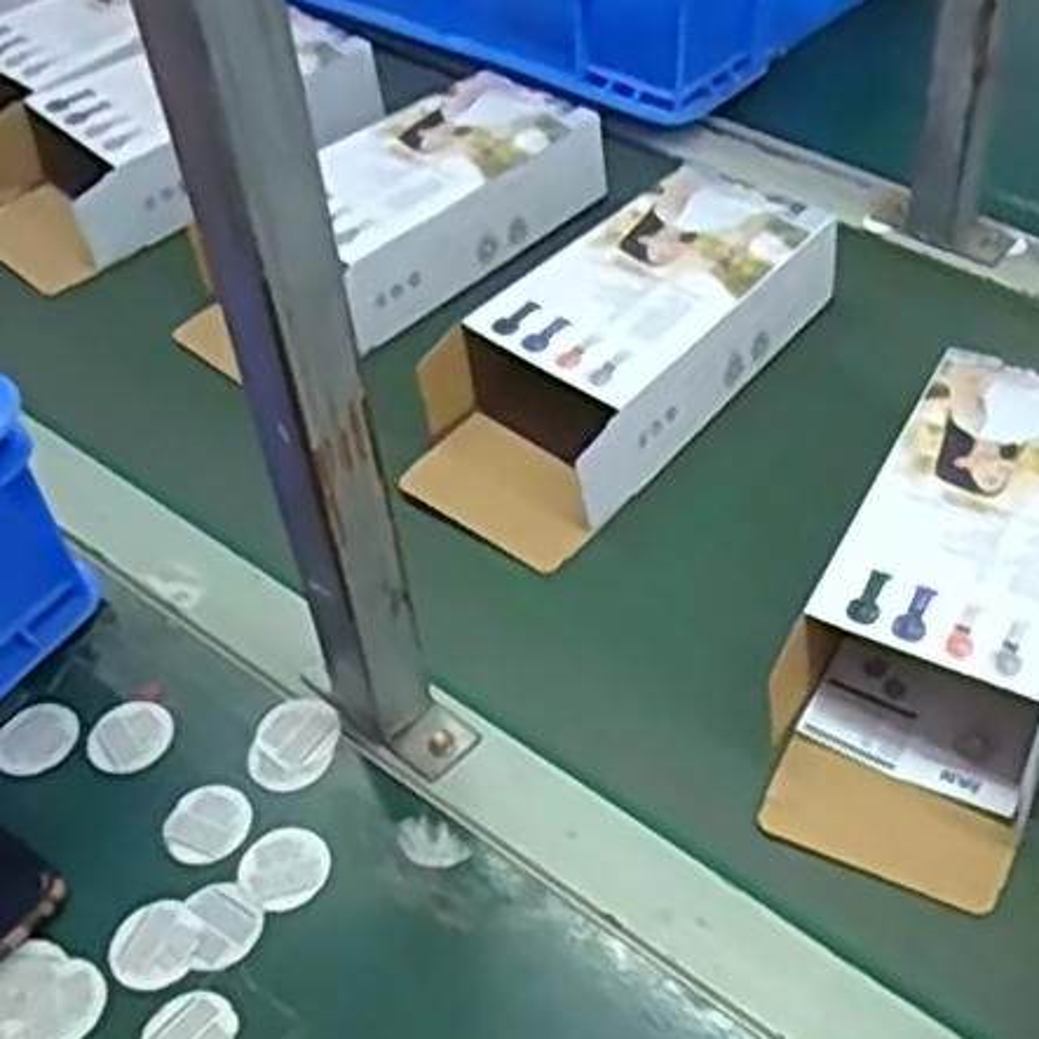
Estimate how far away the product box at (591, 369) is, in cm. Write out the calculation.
Opposite edges: (439, 516), (763, 192)
True size ≈ 23.4 cm
Size in pixels = √((763 − 439)² + (516 − 192)²) = 458 px
Focal length ≈ 1340 px
Distance from the camera = focal length × true size ÷ size in pixels = 1340 × 23.4 ÷ 458 = 68.5 cm
